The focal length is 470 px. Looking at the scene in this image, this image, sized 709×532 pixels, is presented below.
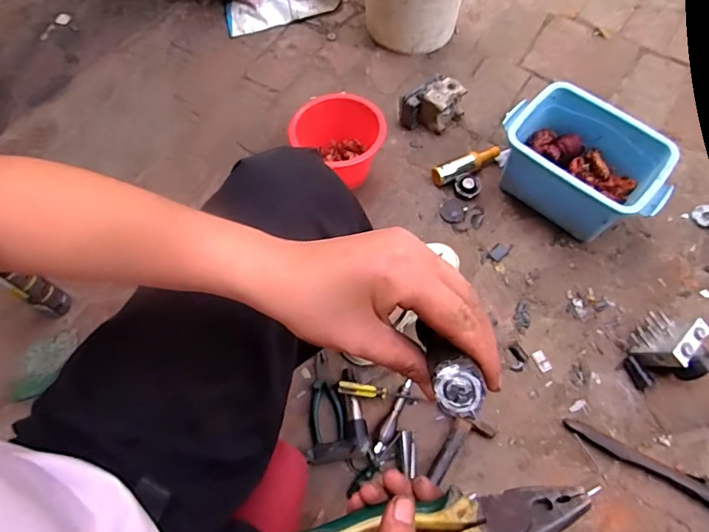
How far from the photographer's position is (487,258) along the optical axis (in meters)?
0.900

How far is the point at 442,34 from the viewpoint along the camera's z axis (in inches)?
43.28

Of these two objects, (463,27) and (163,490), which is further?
(463,27)

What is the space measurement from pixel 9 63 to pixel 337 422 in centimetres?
121.9

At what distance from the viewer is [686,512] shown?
2.273 ft

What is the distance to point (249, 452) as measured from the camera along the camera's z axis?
50.3 centimetres

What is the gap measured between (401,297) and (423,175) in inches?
31.30

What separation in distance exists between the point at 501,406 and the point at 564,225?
364mm

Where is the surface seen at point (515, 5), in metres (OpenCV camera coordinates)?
(0.405, -0.657, 1.189)

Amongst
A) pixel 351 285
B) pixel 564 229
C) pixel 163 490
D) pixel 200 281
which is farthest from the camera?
pixel 564 229

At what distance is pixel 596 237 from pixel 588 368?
0.803 ft

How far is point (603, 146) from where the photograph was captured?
2.906 ft

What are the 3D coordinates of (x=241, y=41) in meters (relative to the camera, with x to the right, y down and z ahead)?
(-0.286, -0.565, 1.189)

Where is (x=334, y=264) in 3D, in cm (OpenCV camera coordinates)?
(-1.0, -0.1, 24.1)

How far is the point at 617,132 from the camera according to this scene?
33.45 inches

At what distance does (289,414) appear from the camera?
2.633ft

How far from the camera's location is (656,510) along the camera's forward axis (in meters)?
0.699

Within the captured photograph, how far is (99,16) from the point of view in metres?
1.244

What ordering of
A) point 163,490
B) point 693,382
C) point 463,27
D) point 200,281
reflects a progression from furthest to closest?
point 463,27 → point 693,382 → point 163,490 → point 200,281

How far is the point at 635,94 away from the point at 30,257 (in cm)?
116.6

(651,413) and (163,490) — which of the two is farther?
(651,413)

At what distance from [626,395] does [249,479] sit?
626mm
